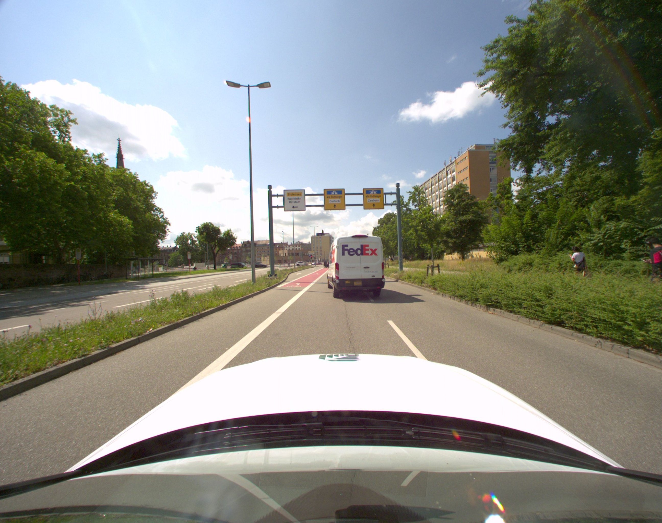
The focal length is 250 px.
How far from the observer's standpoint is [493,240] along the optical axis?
2098cm

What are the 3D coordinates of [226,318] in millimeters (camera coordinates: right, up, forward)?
(-2951, -1562, 6676)

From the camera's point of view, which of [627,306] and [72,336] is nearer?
[627,306]

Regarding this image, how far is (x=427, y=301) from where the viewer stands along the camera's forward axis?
905 centimetres

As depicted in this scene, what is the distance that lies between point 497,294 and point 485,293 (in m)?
0.56

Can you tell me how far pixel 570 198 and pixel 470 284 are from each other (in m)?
23.0

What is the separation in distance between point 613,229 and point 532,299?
8060 mm

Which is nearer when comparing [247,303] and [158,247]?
[247,303]

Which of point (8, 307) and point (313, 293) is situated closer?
point (313, 293)

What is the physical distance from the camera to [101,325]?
5.66 metres

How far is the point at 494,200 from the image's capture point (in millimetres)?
32264

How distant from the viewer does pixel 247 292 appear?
1140cm

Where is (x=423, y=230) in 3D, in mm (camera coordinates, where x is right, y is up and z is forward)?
(4720, 1565, 13355)

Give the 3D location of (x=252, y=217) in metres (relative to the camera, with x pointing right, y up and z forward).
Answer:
(-5.02, 2.56, 15.04)

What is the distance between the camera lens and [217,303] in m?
8.01

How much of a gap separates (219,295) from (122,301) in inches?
264

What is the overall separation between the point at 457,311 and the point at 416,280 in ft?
24.9

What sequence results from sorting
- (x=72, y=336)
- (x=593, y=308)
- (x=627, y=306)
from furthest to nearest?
(x=72, y=336) → (x=593, y=308) → (x=627, y=306)

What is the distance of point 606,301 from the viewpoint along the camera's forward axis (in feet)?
13.9

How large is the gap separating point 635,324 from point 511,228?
63.3ft

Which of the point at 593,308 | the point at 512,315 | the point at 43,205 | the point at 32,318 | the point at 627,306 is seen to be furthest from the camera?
the point at 43,205

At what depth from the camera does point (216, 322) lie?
6.26m

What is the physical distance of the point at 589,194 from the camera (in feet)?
69.8
